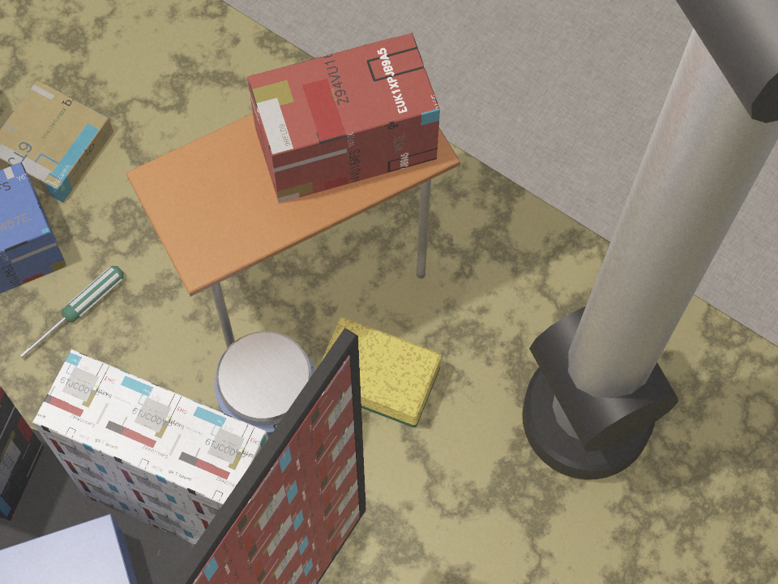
From the viewpoint of this photo, the box at (144, 446) is one hundred eleven centimetres away.
The distance between the lens and point (205, 398) is one hundred thirty-four centimetres.
When point (230, 12) and point (322, 53) are compared by camera distance, the farther is point (322, 53).
Of point (2, 123) and point (480, 40), the shallower in depth is point (2, 123).
Between point (468, 41) and the sponge at (391, 372), the more distant from the lens is point (468, 41).
Judging by eye, the screwdriver at (85, 299) is one hundred thirty-six centimetres from the camera.
As the crow flies, the sponge at (391, 372) to point (2, 123) is forty-two centimetres.
